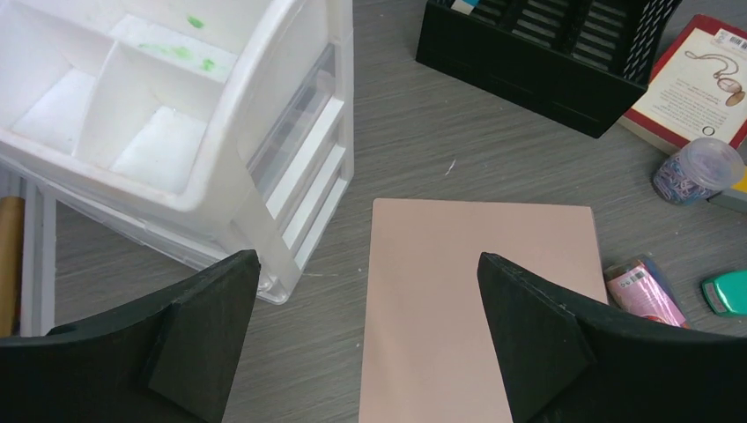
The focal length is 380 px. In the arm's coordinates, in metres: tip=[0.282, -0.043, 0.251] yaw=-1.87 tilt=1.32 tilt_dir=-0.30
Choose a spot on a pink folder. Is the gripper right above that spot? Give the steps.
Pink folder: pixel (432, 382)
Going straight down, the gripper lands at: (361, 339)
Offset right in the image: about 0.065 m
Offset up in the image: about -0.038 m
Image right, in the arm's axes = (cos(yaw), sin(yaw)) = (cos(-1.87), sin(-1.87)) = (-0.295, -0.956)
Image up, in the arm's axes = (-sin(yaw), cos(yaw)) = (0.956, -0.295)
Move = offset right * image right + offset up * image up = 0.065 * (-0.295, -0.956) + (-0.038) * (0.956, -0.295) = (-0.056, -0.051) m
Goal = tip + move = (0.282, -0.043) + (-0.056, -0.051) = (0.226, -0.094) m
Distance to move = sqrt((-0.056)^2 + (-0.051)^2) = 0.076 m
Lined up (within 0.02 m)? 0.076 >= 0.02, so no
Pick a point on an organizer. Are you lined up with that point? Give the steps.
Organizer: pixel (556, 53)
Going straight down, the gripper lands at: (361, 339)
Offset right in the image: about 0.204 m
Offset up in the image: about 0.279 m
Image right, in the arm's axes = (cos(yaw), sin(yaw)) = (cos(-1.87), sin(-1.87)) = (-0.295, -0.956)
Image up, in the arm's axes = (-sin(yaw), cos(yaw)) = (0.956, -0.295)
Move = offset right * image right + offset up * image up = 0.204 * (-0.295, -0.956) + 0.279 * (0.956, -0.295) = (0.207, -0.277) m
Goal = tip + move = (0.282, -0.043) + (0.207, -0.277) = (0.489, -0.320) m
Distance to move = sqrt(0.207^2 + (-0.277)^2) = 0.346 m
Lined up (within 0.02 m)? 0.346 >= 0.02, so no
